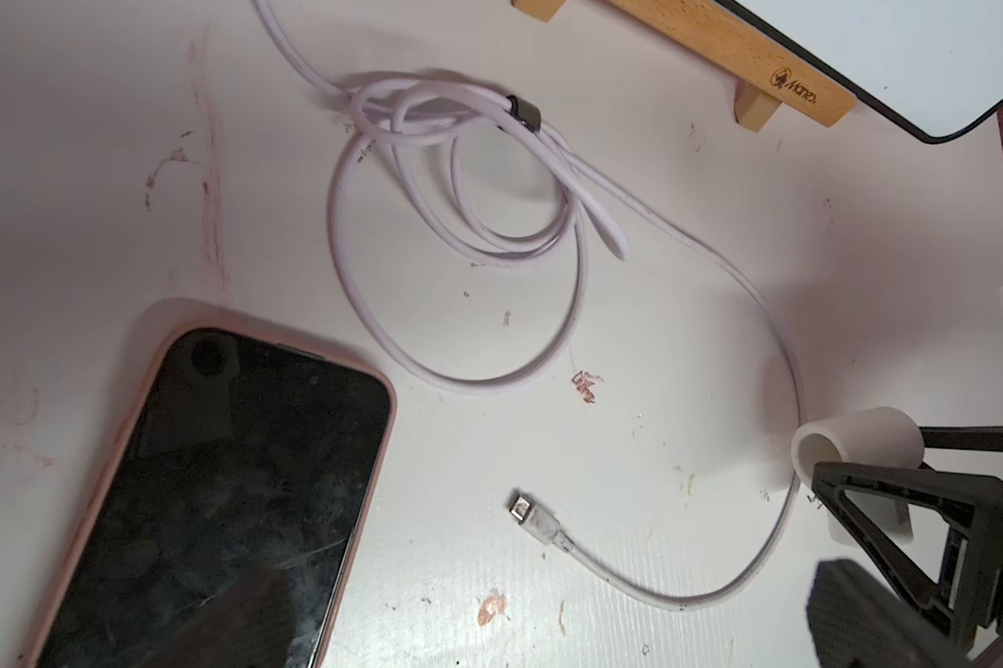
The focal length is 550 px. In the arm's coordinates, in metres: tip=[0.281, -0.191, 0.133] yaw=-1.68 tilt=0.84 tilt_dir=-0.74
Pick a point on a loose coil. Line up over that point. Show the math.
Loose coil: at (420, 116)
Where the gripper would land: (370, 486)
Gap right in the picture ~ 0.014 m
Gap up in the picture ~ 0.132 m
Picture right, in the arm's axes = (cos(yaw), sin(yaw)) = (cos(-1.68), sin(-1.68)) = (-0.109, -0.994)
Picture up, in the arm's axes = (-sin(yaw), cos(yaw)) = (0.994, -0.109)
Move = gap right * picture right + gap up * picture up = 0.014 * (-0.109, -0.994) + 0.132 * (0.994, -0.109) = (0.130, -0.028) m
New position = tip + move = (0.281, -0.191) + (0.130, -0.028) = (0.411, -0.219) m
Length of the move = sqrt(0.130**2 + (-0.028)**2) = 0.133 m
Lined up to begin with (within 0.02 m)? 0.133 >= 0.02, so no
